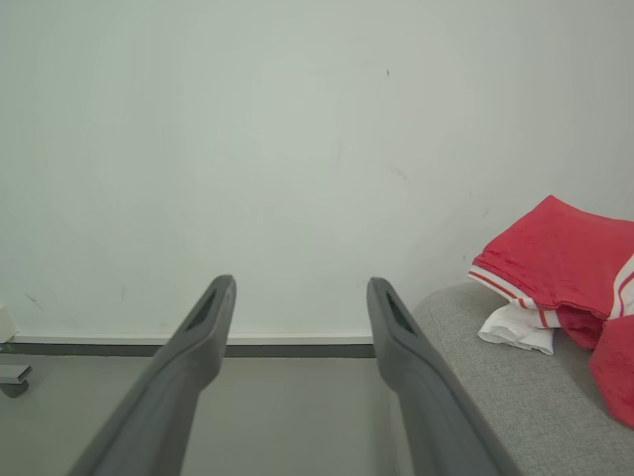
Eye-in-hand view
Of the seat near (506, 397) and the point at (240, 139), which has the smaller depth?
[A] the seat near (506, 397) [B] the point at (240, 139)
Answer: A
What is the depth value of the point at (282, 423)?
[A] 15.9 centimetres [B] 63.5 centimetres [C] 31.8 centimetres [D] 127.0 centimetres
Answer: B
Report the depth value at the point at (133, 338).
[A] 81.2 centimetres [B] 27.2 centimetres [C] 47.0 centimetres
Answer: A
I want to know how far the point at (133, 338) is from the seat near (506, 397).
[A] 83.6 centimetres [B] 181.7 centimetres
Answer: A
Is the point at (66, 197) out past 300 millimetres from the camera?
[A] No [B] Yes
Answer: B
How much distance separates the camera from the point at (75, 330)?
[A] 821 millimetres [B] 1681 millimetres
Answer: A
